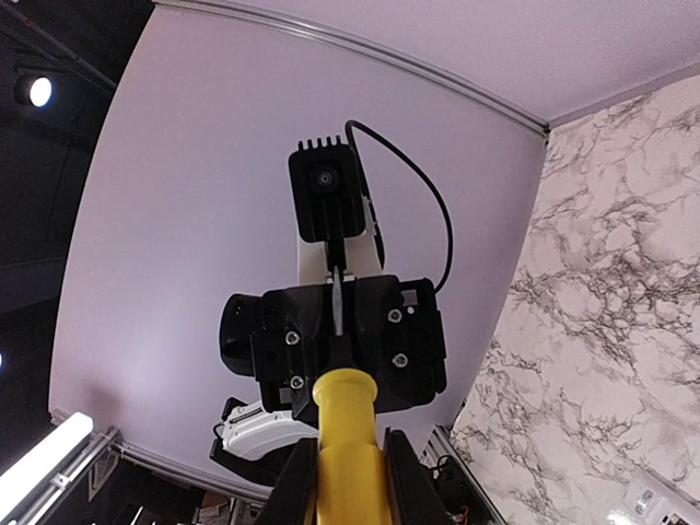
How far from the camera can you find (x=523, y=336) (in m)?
0.611

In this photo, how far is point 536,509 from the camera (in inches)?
15.86

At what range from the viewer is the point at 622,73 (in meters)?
0.449

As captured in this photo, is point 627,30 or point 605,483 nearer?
point 605,483

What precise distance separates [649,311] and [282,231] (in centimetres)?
63.6

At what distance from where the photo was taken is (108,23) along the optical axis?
7.085 feet

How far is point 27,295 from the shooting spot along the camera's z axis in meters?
2.097

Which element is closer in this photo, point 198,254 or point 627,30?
point 627,30

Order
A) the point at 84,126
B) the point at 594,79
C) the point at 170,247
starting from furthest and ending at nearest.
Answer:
1. the point at 84,126
2. the point at 170,247
3. the point at 594,79

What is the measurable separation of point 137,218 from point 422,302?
698 millimetres

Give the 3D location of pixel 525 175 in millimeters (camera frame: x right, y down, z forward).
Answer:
(420, -192, 777)

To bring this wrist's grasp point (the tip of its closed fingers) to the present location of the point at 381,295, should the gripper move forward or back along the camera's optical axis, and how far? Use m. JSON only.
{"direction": "forward", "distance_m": 0.080}

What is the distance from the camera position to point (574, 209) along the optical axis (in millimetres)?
563

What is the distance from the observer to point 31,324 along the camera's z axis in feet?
7.280

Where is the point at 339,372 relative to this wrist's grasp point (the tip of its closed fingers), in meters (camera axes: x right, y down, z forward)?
(-0.003, -0.019, 0.011)

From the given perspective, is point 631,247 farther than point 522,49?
No

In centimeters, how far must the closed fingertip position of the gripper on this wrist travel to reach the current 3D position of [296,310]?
9.4

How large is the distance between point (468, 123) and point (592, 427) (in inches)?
25.43

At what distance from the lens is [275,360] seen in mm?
201

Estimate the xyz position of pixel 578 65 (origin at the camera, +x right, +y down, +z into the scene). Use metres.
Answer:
(0.403, -0.331, 0.495)

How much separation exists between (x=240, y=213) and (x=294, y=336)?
0.589 meters

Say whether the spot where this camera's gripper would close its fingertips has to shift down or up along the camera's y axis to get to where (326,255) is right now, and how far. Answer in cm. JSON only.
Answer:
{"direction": "up", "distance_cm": 5.4}

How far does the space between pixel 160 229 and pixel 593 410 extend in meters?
0.814

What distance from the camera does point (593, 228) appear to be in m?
0.504

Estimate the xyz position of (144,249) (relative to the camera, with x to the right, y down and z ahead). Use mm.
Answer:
(-408, -21, 712)

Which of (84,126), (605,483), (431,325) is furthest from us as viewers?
(84,126)

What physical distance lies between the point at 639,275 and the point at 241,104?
75.9 centimetres
